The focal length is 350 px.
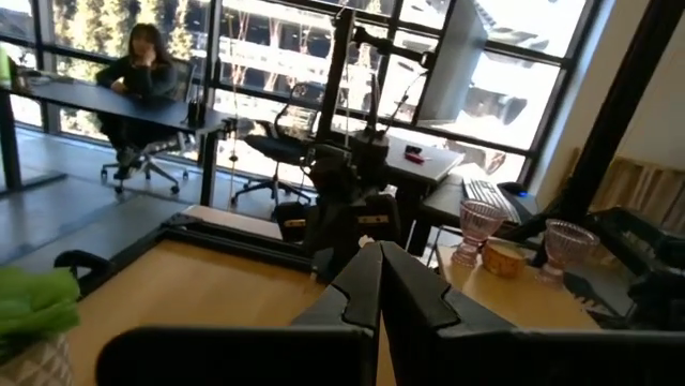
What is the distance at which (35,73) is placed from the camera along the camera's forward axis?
6.670 feet

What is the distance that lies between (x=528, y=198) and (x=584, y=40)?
2496 mm

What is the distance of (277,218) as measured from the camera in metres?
0.528

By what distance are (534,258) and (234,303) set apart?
0.497 metres

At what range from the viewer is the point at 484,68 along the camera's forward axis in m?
3.193

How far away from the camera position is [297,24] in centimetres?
313.3

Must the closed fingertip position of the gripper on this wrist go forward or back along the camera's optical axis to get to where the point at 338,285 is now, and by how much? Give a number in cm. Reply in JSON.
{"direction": "back", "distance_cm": 3.6}

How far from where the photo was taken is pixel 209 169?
7.217ft

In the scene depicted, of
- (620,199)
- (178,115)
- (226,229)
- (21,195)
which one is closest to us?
(226,229)

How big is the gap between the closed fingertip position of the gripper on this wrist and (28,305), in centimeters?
32.0

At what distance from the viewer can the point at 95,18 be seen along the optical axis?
10.261 feet

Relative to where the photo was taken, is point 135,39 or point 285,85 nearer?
point 135,39

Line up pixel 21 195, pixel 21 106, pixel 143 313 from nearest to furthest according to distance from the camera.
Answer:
pixel 143 313
pixel 21 195
pixel 21 106

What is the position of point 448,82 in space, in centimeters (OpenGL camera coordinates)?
(33.3, 36.9, -111.5)

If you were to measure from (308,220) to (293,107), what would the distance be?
3.009 meters

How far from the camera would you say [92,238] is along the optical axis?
206.5 centimetres

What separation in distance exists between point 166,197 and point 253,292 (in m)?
2.530

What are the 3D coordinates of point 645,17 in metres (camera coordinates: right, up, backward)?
(0.435, 0.258, -0.497)

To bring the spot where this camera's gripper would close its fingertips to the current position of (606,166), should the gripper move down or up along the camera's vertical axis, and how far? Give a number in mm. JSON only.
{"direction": "up", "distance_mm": 67}

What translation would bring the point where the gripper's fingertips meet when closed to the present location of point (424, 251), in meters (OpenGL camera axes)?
(0.233, -0.151, -0.963)

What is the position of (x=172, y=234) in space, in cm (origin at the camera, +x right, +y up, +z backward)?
(-34.5, -7.5, -68.8)

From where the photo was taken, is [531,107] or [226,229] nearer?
[226,229]

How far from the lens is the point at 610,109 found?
1.749 ft

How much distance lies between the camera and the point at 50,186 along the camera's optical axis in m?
2.567

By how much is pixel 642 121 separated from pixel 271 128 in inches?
124.85

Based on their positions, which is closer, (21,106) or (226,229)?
(226,229)

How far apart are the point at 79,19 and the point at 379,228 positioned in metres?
4.006
